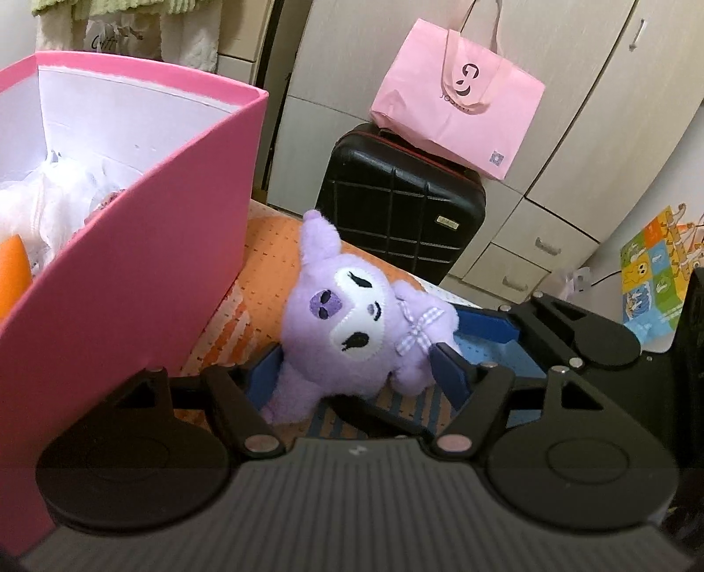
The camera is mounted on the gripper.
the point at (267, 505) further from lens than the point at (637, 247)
No.
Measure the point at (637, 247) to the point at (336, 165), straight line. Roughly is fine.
It comes to 73 cm.
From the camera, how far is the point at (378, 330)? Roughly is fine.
15 cm.
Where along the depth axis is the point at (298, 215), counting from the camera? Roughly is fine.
Roughly 102 cm.
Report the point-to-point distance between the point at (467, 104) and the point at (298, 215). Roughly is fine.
Just about 63 cm.
